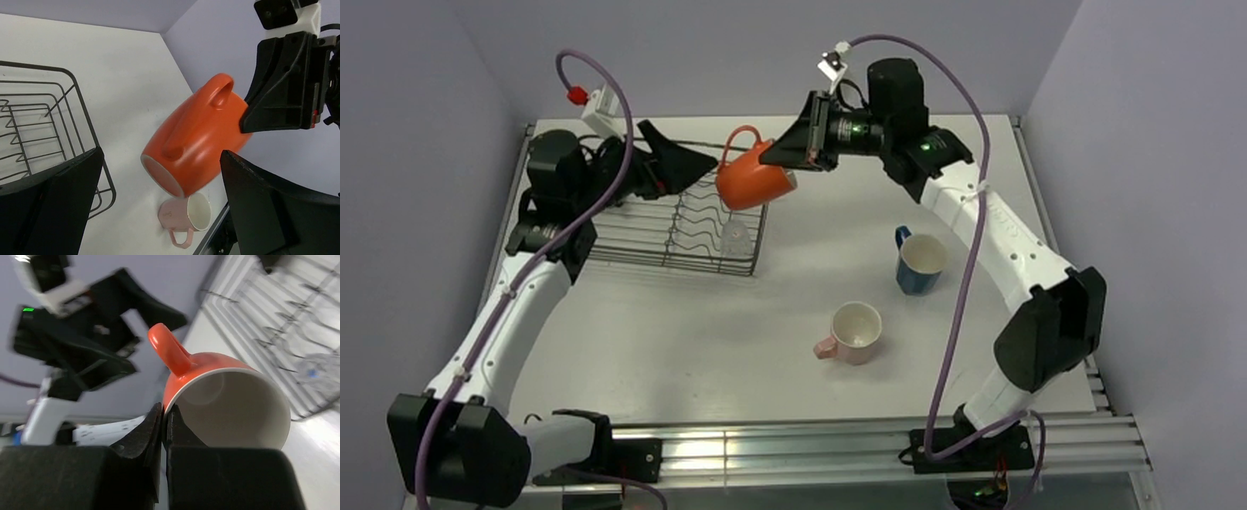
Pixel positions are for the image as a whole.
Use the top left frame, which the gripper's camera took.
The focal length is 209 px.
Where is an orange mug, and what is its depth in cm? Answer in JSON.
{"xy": [204, 133], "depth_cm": 18.1}
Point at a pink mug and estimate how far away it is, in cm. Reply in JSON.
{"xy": [186, 218], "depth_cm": 43.0}
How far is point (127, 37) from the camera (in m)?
0.702
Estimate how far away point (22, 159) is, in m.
0.361
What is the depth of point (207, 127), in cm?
18.3
